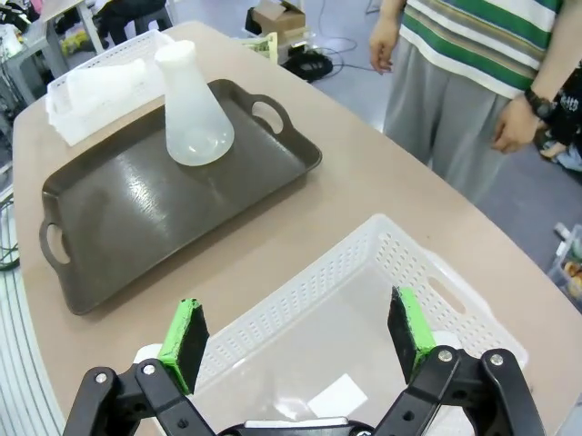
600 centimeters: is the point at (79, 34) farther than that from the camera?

no

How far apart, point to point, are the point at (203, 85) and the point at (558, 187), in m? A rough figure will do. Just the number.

2.13

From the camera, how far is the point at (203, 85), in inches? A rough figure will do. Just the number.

15

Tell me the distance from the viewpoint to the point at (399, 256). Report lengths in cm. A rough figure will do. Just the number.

32

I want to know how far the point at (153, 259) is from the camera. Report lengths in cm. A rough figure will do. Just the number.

39

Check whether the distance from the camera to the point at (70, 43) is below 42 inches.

no

